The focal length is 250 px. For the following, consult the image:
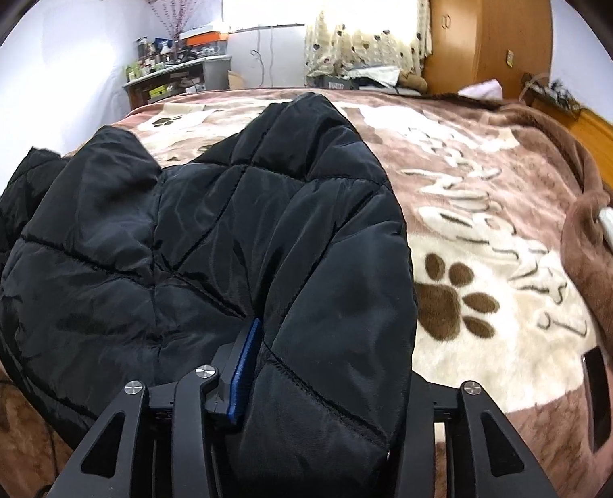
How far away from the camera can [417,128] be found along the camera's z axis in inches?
23.91

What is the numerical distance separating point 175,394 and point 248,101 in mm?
938

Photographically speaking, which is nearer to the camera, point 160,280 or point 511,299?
point 160,280

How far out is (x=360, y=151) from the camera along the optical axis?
0.394 feet

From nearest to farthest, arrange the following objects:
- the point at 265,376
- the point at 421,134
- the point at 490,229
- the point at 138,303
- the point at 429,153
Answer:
the point at 265,376 → the point at 138,303 → the point at 490,229 → the point at 429,153 → the point at 421,134

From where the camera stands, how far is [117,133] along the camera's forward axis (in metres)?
0.146

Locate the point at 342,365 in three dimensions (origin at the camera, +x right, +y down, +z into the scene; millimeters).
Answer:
(11, 36, 71)

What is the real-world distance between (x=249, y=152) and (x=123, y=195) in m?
0.094

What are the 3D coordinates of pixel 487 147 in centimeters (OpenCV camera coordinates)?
(55.7, -32.3, 56.8)

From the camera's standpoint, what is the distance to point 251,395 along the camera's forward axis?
0.249 feet

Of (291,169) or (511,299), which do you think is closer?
(291,169)

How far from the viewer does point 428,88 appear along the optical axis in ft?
4.232

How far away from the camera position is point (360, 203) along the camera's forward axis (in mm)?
109

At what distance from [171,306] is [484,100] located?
126.3cm

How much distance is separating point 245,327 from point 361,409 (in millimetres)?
61

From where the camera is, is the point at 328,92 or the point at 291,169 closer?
the point at 291,169

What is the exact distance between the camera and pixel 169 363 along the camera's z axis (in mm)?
93

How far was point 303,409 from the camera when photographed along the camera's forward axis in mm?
64

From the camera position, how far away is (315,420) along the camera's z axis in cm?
6.1

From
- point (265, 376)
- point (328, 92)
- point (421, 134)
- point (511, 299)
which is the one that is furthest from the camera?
point (328, 92)

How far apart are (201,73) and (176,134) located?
1166 mm

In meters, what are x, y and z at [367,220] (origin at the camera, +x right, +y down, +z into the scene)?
(0.026, -0.012, 0.103)

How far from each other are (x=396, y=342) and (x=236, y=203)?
0.101 m
